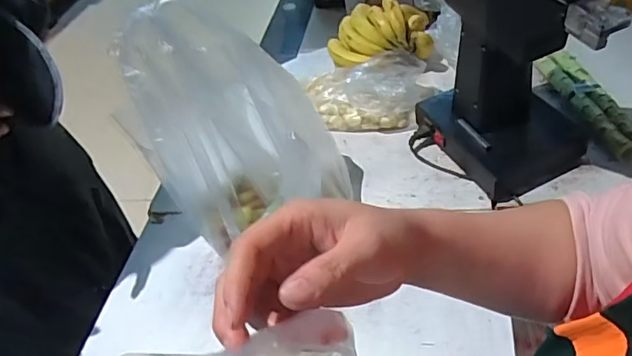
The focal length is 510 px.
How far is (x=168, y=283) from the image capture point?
84.3 cm

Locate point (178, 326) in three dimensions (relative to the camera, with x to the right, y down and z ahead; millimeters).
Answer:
(-199, 222, 788)

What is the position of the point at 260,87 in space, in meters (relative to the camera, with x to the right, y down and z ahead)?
(-0.070, -0.121, 0.711)

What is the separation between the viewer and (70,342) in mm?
978

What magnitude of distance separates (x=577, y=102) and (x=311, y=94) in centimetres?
54.8

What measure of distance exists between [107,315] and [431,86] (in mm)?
743

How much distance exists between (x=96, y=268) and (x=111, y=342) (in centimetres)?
21.6

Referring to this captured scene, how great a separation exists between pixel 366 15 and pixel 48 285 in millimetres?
775

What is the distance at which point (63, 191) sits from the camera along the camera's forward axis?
0.87 metres

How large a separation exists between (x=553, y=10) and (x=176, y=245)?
0.69 metres

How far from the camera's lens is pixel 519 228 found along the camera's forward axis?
0.36 meters

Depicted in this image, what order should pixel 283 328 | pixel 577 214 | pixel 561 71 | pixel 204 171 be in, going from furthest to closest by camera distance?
1. pixel 561 71
2. pixel 204 171
3. pixel 577 214
4. pixel 283 328

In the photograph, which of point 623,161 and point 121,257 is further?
point 121,257

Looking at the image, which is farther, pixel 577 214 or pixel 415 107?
pixel 415 107

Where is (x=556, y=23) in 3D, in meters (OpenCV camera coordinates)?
(0.321, -0.207, 0.644)

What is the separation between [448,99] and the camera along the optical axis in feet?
3.16

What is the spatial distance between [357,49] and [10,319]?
0.80m

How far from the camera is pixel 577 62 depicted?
976 millimetres

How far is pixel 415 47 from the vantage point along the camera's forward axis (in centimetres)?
106.6

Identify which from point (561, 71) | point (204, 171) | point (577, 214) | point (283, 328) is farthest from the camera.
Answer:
point (561, 71)

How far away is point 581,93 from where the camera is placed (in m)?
0.94

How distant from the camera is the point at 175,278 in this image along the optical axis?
0.85 m
